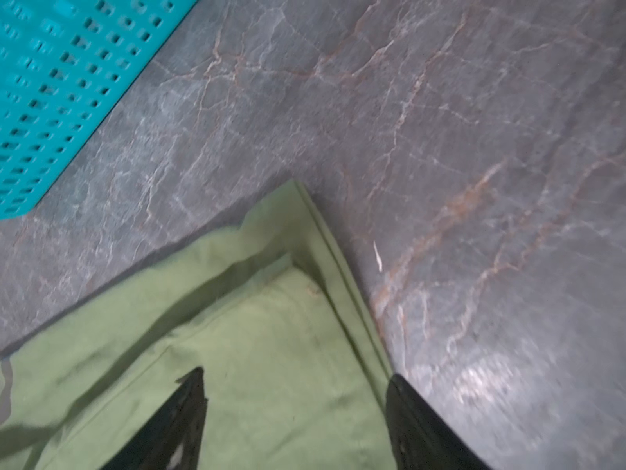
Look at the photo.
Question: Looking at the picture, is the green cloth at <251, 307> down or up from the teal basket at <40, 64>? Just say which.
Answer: down

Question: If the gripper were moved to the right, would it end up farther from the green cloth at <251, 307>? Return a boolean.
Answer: True

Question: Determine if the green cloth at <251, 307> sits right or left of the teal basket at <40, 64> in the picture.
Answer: right

